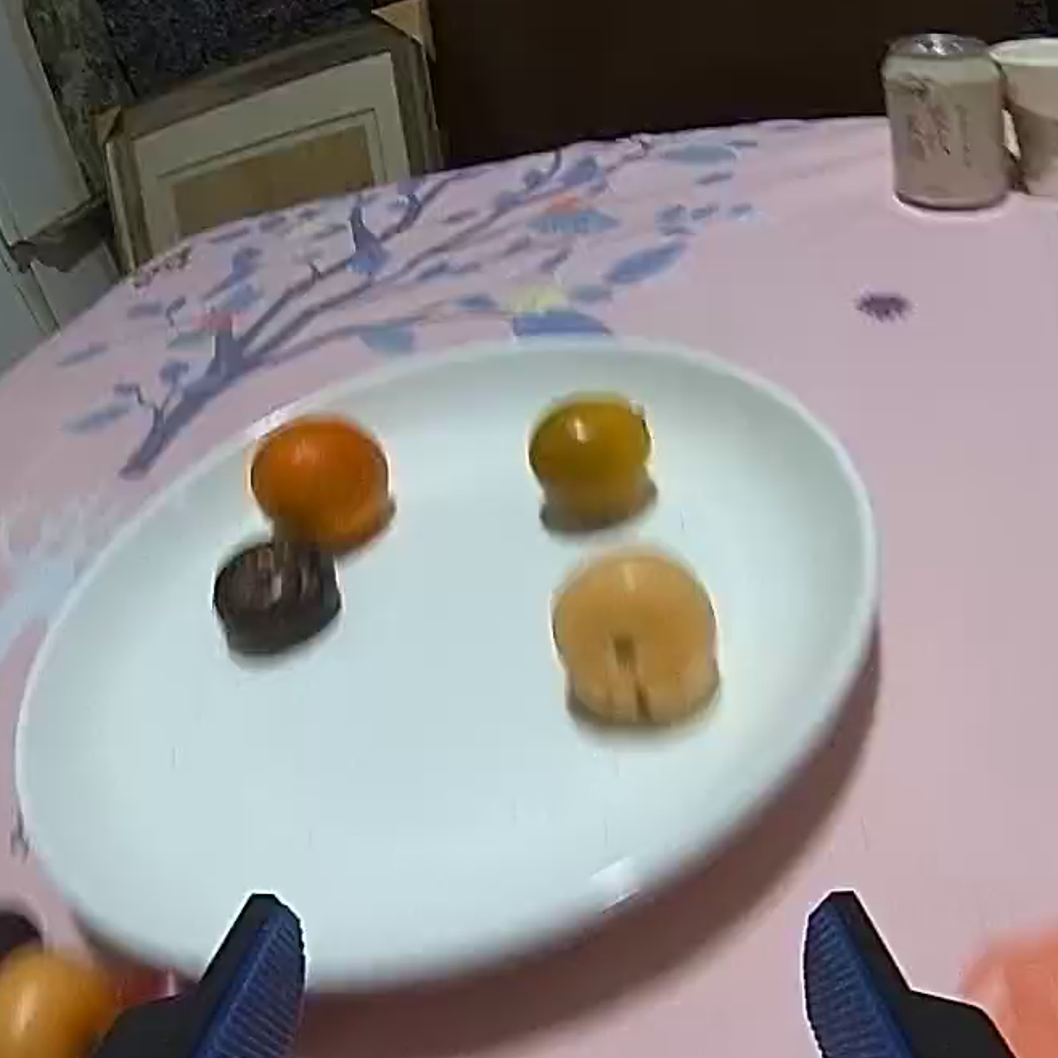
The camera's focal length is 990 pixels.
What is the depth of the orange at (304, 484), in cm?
34.0
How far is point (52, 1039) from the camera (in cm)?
19.2
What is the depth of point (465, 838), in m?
0.242
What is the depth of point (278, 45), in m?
1.403
